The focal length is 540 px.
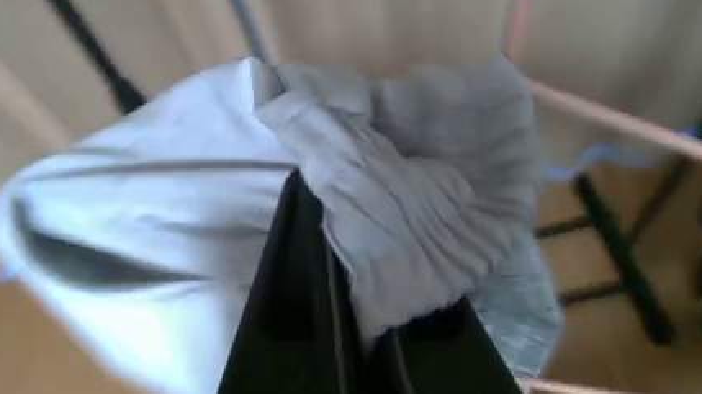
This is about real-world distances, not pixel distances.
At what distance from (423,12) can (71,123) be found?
0.653 meters

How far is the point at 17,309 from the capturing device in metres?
1.399

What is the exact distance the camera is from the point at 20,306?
1.403m

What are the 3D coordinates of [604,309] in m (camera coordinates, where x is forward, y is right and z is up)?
(1.185, 0.529, -0.237)

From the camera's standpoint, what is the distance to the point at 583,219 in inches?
50.56

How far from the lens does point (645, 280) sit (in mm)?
1178

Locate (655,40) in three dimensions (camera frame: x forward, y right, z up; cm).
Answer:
(101.4, 53.7, 27.9)

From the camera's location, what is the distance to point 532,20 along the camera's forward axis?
0.972 meters

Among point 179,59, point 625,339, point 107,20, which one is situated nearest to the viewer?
point 107,20

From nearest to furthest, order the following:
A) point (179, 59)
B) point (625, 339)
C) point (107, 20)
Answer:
1. point (107, 20)
2. point (179, 59)
3. point (625, 339)

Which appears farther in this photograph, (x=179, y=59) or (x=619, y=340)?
(x=619, y=340)

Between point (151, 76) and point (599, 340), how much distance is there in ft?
3.345

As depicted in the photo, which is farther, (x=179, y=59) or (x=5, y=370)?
(x=5, y=370)

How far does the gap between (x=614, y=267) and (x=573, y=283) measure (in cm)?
9.1

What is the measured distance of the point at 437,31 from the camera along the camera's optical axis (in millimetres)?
956

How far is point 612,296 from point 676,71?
0.467 metres

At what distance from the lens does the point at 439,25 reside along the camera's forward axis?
37.21 inches

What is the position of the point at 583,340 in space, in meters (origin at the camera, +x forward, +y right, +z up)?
(1.163, 0.477, -0.298)

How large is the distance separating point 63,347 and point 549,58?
1.316 metres

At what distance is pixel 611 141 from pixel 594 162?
71mm

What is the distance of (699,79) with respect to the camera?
1114 mm

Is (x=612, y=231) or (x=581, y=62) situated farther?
(x=612, y=231)

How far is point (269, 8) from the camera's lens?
0.796 m
